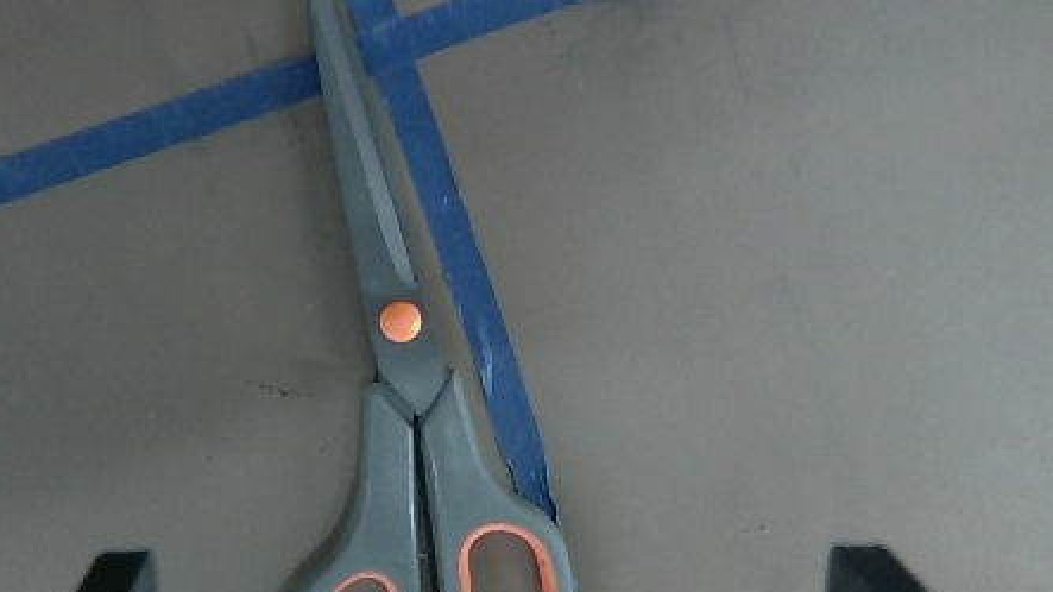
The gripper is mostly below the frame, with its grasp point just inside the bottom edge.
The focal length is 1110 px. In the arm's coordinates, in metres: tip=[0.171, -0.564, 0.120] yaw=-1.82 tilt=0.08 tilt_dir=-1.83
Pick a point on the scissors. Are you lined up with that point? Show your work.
Scissors: at (426, 500)
Spot straight below the gripper: (430, 354)
Offset right in the picture: about -0.002 m
Offset up in the picture: about -0.039 m
Picture right, in the arm's axes = (cos(yaw), sin(yaw)) = (cos(-1.82), sin(-1.82)) = (-0.247, -0.969)
Picture up, in the arm's axes = (-sin(yaw), cos(yaw)) = (0.969, -0.247)
Move = offset right * picture right + offset up * picture up = -0.002 * (-0.247, -0.969) + (-0.039) * (0.969, -0.247) = (-0.037, 0.012) m
Target = tip + move = (0.171, -0.564) + (-0.037, 0.012) = (0.134, -0.552) m
Length of the move = sqrt((-0.037)^2 + 0.012^2) = 0.039 m
Lined up (within 0.02 m)? 0.039 >= 0.02, so no
